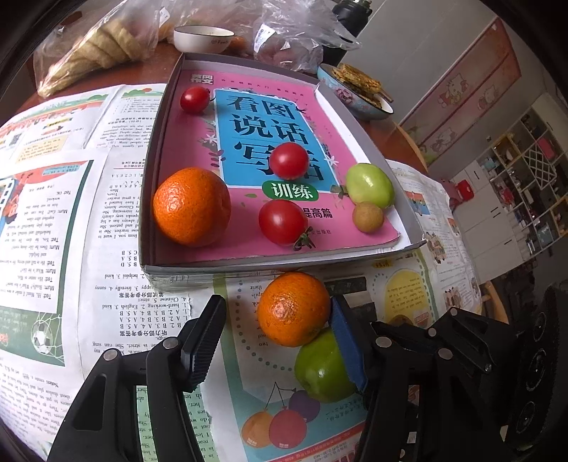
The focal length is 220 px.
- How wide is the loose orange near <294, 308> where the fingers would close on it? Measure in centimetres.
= 3.6
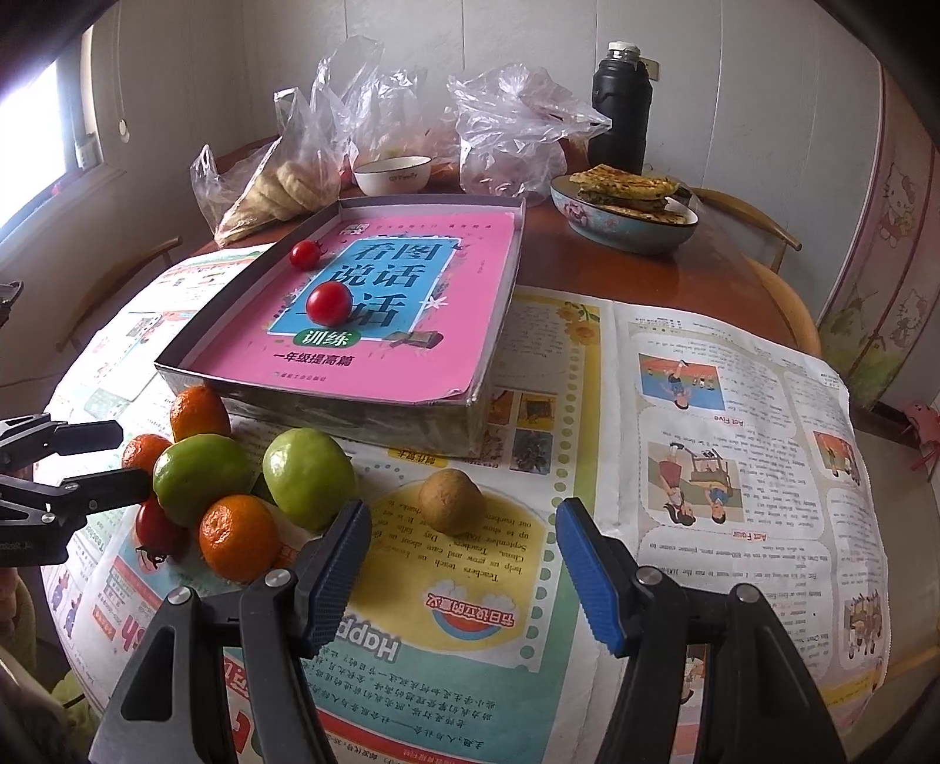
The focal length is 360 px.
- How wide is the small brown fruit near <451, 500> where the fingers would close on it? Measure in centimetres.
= 2.5
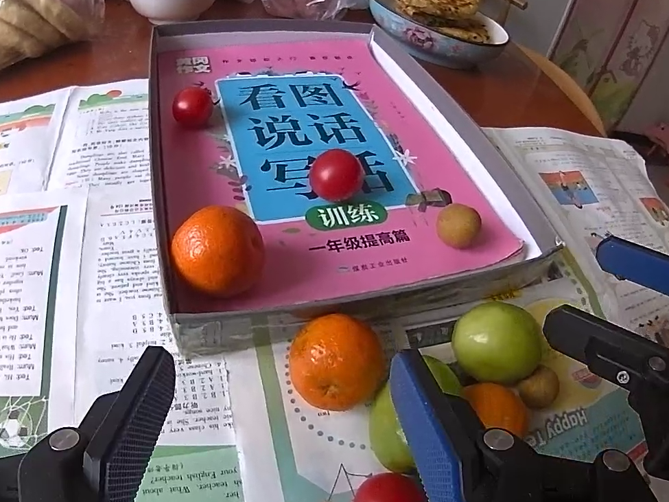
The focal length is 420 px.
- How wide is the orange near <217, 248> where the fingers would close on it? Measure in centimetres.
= 4.2
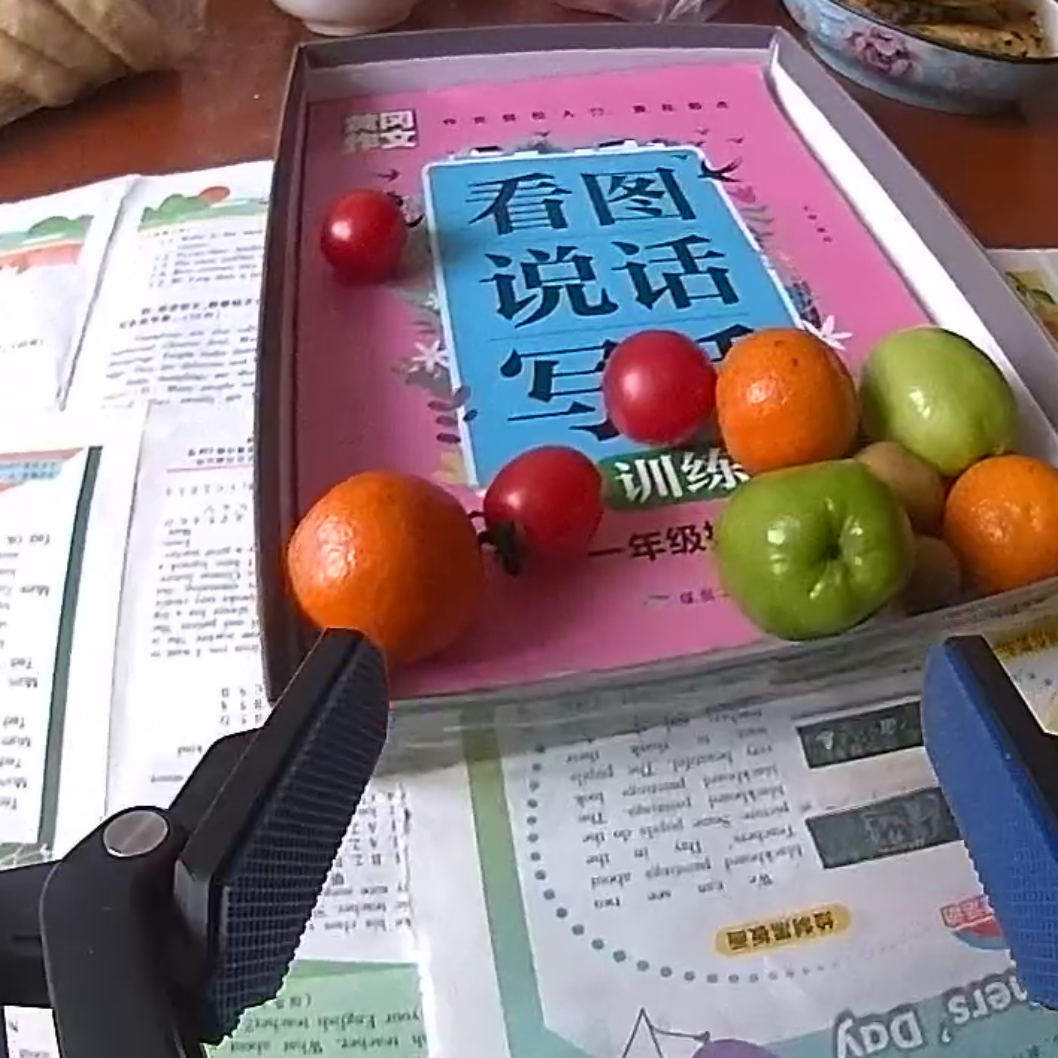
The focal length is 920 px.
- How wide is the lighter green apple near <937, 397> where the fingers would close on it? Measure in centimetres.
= 4.8
